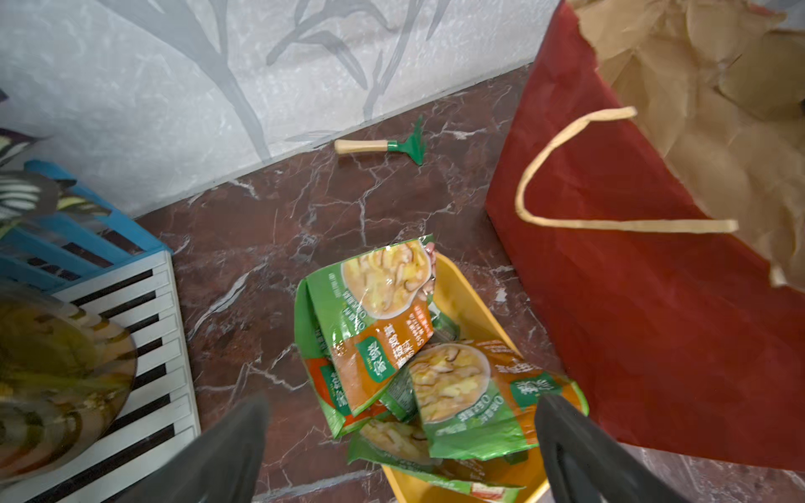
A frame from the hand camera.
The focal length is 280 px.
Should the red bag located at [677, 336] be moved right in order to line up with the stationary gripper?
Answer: No.
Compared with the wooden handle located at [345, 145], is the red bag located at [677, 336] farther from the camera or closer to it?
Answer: Closer.
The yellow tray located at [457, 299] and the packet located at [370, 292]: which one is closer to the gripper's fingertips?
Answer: The packet.
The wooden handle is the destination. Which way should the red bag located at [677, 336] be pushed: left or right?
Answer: Left.
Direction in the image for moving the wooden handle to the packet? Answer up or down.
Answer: Down.
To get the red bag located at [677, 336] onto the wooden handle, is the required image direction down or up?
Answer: Up.
